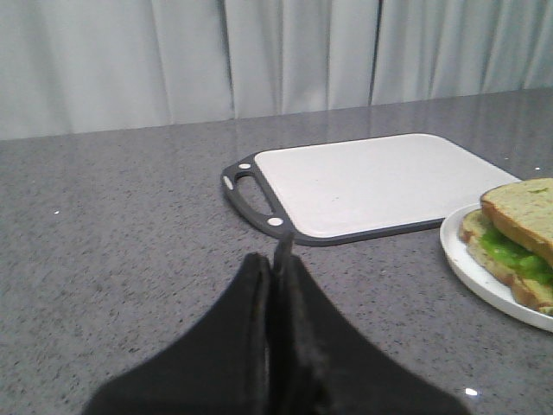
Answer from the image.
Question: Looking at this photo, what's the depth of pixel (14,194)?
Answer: 52.1 centimeters

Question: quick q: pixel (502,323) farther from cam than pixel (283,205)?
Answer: no

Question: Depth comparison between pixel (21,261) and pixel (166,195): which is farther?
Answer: pixel (166,195)

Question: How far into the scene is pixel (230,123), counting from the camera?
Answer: 76.2 centimeters

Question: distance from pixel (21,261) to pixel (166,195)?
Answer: 16.6 centimeters

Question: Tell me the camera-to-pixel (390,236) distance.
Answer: 43.6 centimeters

